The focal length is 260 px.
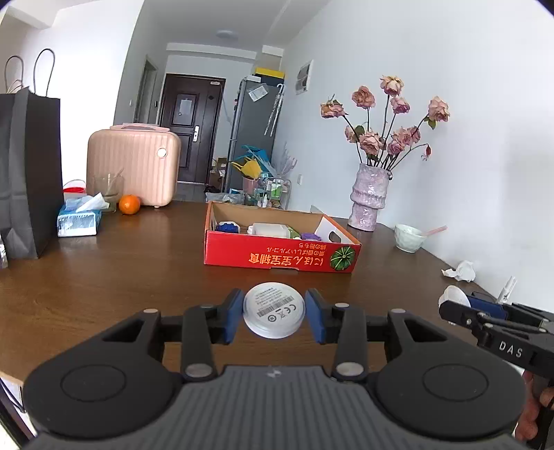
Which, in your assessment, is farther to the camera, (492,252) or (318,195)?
(318,195)

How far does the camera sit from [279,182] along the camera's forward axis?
2339 mm

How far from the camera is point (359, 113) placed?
4.401ft

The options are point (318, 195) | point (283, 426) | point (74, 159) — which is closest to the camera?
point (283, 426)

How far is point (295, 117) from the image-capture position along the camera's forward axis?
8.184 ft

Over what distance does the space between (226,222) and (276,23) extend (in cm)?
315.7

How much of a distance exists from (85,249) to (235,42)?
4355 mm

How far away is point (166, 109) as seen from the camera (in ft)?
13.729

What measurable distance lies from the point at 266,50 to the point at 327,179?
2.904 meters

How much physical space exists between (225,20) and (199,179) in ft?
9.928

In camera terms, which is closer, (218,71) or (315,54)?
(315,54)

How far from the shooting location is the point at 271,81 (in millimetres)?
3016

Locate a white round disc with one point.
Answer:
(274, 309)

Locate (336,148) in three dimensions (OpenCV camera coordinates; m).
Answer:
(0.404, -0.551, 1.621)

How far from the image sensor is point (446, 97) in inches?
27.98

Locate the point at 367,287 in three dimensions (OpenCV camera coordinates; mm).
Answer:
(190, 116, 503)

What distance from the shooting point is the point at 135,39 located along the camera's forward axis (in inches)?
80.69

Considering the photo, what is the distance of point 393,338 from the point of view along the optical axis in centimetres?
8.0
